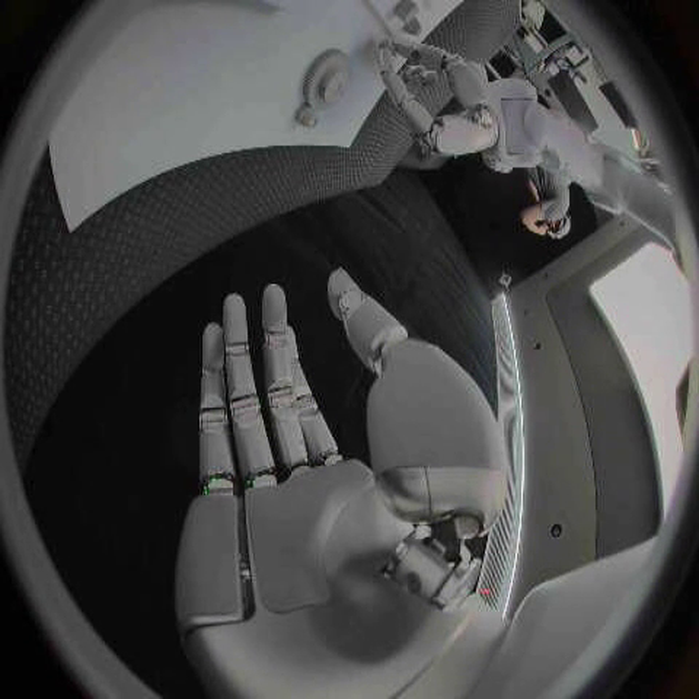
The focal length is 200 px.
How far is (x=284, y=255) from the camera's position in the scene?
29.6 cm

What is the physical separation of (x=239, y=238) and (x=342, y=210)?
0.276m

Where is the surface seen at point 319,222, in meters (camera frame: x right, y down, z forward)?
(-0.055, -0.204, 0.367)

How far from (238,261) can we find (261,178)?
97mm

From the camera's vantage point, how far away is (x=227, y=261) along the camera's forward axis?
0.755ft

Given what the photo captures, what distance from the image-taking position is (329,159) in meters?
0.277

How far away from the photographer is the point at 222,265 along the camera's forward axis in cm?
22.3

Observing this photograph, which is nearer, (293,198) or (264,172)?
(264,172)

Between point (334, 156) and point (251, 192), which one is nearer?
point (251, 192)

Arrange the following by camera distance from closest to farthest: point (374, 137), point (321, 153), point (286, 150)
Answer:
point (286, 150)
point (321, 153)
point (374, 137)

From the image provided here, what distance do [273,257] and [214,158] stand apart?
161 mm

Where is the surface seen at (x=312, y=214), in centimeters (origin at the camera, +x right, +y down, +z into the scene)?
(-6.9, -21.4, 35.9)

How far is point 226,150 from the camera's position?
0.125 meters

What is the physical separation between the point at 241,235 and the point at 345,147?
0.715 feet

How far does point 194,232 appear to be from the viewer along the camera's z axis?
166 millimetres

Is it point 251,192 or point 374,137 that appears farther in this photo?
point 374,137

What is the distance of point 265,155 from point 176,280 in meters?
0.160

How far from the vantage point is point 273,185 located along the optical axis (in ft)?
0.739

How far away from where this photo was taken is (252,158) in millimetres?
160

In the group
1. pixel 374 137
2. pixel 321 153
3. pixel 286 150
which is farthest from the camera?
pixel 374 137

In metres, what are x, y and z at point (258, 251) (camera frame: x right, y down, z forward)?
(-0.134, -0.116, 0.266)

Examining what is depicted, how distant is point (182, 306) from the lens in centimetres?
18.2

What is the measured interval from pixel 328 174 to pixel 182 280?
11.34 inches
